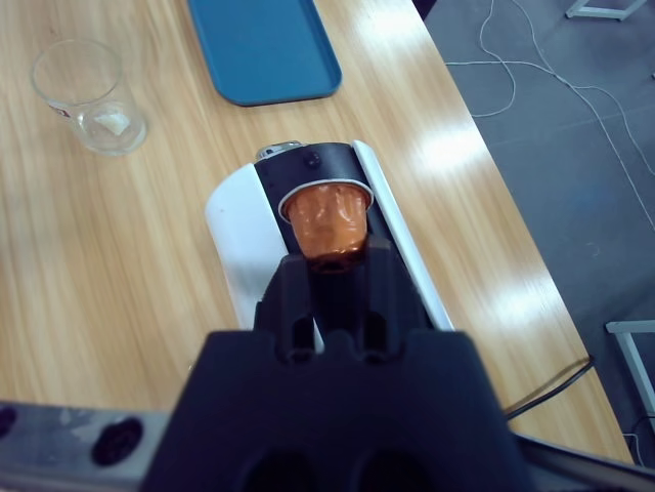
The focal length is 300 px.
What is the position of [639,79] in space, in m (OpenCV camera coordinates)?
(2.141, -1.277, 2.031)

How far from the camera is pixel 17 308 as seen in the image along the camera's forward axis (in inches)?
10.75

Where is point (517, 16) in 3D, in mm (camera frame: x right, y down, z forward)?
(1109, -1486, 1808)

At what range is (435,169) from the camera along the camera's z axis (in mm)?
438

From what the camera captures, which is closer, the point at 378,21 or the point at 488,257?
the point at 488,257

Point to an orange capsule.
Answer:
(325, 229)

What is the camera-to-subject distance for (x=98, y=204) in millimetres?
314

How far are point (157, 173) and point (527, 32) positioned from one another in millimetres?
2371

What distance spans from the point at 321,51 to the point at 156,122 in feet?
0.813

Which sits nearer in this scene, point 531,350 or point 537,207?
point 531,350

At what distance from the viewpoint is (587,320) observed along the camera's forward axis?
140.7 centimetres

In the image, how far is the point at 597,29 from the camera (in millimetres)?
2041

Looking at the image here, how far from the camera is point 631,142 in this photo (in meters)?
1.818

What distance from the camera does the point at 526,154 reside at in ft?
5.074

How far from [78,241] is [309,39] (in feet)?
1.290

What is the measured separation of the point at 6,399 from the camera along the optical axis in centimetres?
25.5

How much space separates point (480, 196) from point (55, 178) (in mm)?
522

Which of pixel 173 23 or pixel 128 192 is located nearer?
pixel 128 192
